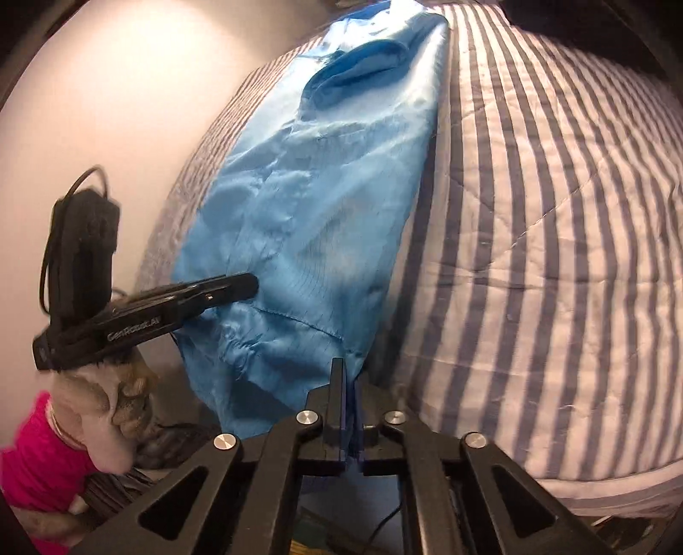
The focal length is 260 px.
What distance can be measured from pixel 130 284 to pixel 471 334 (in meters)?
0.634

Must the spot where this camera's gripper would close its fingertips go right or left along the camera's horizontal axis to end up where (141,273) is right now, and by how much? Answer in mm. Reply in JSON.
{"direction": "left", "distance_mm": 443}

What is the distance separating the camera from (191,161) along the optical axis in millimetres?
475

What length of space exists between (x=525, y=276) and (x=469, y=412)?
0.084 m

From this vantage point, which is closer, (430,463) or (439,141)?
(430,463)

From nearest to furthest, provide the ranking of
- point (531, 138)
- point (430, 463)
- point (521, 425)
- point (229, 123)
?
point (430, 463)
point (521, 425)
point (531, 138)
point (229, 123)

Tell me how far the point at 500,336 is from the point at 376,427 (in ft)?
0.311

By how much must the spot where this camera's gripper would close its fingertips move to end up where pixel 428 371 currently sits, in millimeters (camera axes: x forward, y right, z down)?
(12, 48, 8)

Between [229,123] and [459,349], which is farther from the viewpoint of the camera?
[229,123]

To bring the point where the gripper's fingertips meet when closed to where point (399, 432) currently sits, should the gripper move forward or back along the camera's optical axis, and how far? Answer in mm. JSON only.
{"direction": "back", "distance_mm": 59}

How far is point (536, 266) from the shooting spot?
0.404 ft

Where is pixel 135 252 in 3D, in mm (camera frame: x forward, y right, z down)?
(445, -463, -96)

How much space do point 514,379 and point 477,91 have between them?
249mm

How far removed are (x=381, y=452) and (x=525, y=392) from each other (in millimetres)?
97

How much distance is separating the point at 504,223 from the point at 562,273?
4.9 centimetres

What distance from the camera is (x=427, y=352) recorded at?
144 millimetres

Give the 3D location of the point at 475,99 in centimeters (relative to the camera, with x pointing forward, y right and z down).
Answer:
(16.8, 12.2, -17.9)

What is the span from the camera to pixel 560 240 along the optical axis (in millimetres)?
117

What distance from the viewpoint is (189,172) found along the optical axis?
45.4 centimetres

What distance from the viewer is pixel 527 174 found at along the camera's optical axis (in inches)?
5.31

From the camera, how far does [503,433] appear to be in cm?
10.8

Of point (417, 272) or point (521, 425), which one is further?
point (417, 272)

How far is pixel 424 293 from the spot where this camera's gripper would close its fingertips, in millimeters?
66

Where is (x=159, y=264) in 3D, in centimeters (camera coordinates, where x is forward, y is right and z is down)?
(39.1, -33.2, -5.5)

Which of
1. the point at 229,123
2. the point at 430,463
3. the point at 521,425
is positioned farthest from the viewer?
the point at 229,123

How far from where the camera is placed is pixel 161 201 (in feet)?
1.557

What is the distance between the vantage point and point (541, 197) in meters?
0.128
